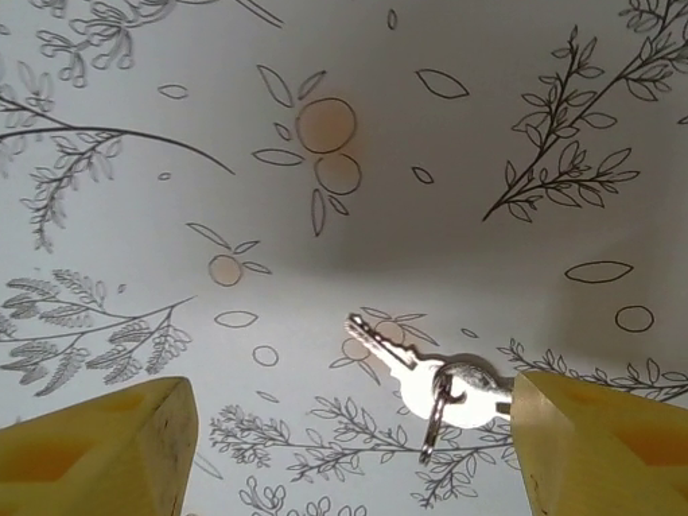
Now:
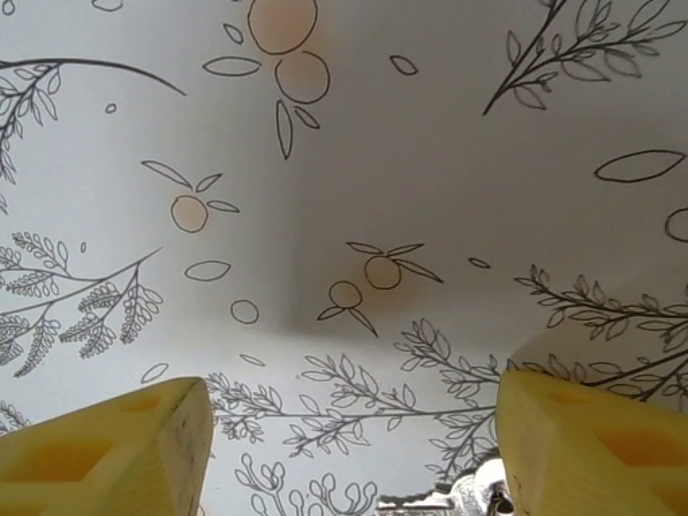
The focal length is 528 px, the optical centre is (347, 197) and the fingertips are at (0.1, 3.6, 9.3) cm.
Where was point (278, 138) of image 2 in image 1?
[311, 218]
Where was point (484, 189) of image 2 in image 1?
[478, 276]
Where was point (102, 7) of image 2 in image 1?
[168, 94]
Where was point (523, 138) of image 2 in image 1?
[512, 241]
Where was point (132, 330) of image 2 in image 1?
[158, 363]
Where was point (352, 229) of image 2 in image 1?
[367, 297]
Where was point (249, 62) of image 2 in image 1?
[294, 156]
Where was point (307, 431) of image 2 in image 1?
[310, 460]
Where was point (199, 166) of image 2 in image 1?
[239, 232]
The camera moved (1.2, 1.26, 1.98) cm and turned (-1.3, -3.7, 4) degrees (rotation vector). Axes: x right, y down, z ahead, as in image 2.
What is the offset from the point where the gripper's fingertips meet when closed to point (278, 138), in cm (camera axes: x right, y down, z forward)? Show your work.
Match in image 1: (311, 218)
Lens distortion: small
Without the rotation = (311, 218) rotated by (1.3, 3.7, -4) degrees = (346, 207)
Shift in y = 207 - 138 = 69 px
Pixels from centre = 207 - 197 = 10 px
Depth = (focal length · move down - pixels from centre · move ahead) / shift = (528 · 1.26 - 10 · 1.98) / 69 = (665.28 - 19.8) / 69 = 645.48 / 69 = 9.4 cm
Right of the camera = (x - centre x) · depth / focal length = (278 - 347) · 9.4 / 528 = -1.2 cm
Down from the camera = (y - centre y) · depth / focal length = (138 - 197) · 9.4 / 528 = -1.1 cm
From the fingertips = (right, down, depth) - fingertips = (-1.2, -1.1, 9.4) - (0.1, 3.6, 9.3) = (-1.3, -4.7, 0.1) cm
Would the fingertips close on that exact spot? no
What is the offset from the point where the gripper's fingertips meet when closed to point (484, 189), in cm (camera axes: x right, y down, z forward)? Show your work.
Match in image 1: (478, 276)
Lens distortion: small
Without the rotation = (478, 276) rotated by (1.3, 3.7, -4) degrees = (519, 254)
Shift in y = 254 - 189 = 65 px
Pixels from centre = 254 - 197 = 57 px
Depth = (focal length · move down - pixels from centre · move ahead) / shift = (528 · 1.26 - 57 · 1.98) / 65 = (665.28 - 112.86) / 65 = 552.42 / 65 = 8.5 cm
Right of the camera = (x - centre x) · depth / focal length = (484 - 347) · 8.5 / 528 = 2.2 cm
Down from the camera = (y - centre y) · depth / focal length = (189 - 197) · 8.5 / 528 = -0.1 cm
From the fingertips = (right, down, depth) - fingertips = (2.2, -0.1, 8.5) - (0.1, 3.6, 9.3) = (2.1, -3.7, -0.8) cm
Would the fingertips close on that exact spot? no
